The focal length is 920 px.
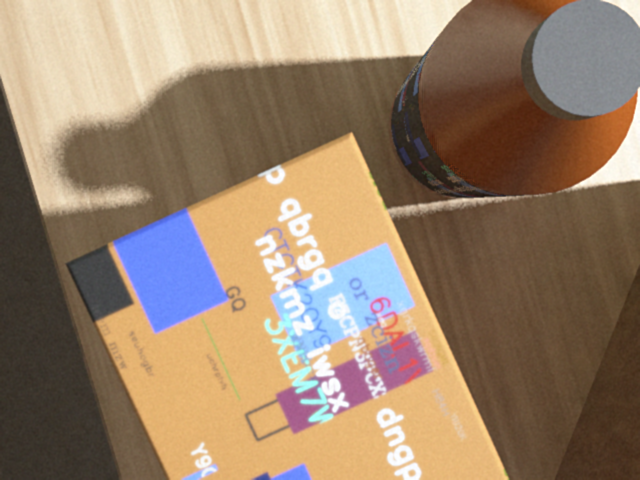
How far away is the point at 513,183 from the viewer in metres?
0.294

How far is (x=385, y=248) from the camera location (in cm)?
15.4

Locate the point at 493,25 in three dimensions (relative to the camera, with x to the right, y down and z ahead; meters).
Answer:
(0.052, -0.065, 0.277)

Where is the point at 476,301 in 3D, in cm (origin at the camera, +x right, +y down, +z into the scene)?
(7.6, 3.0, 44.3)

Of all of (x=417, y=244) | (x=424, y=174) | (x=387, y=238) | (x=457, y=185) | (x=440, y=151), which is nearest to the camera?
(x=387, y=238)

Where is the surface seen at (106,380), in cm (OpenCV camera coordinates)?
(-10.3, 6.8, 44.3)

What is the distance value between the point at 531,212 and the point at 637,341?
0.078 meters

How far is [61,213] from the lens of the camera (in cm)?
44.0

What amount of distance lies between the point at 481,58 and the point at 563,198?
18.5 cm

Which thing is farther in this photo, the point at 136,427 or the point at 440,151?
the point at 136,427

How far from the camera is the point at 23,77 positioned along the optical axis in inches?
17.21

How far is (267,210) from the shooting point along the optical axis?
0.503ft

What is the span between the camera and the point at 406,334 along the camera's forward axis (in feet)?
0.506

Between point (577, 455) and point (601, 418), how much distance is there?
0.024 metres

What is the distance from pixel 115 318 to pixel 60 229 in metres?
0.301

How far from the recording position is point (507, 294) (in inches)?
17.46

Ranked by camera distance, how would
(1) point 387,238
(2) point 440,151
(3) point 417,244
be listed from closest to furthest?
(1) point 387,238
(2) point 440,151
(3) point 417,244

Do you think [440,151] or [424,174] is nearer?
[440,151]

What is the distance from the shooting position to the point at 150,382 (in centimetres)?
15.4

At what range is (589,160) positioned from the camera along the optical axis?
28.8 centimetres

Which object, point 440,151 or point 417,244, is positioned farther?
point 417,244

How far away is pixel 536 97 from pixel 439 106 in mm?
51

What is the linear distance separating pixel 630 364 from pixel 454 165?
16.2 cm
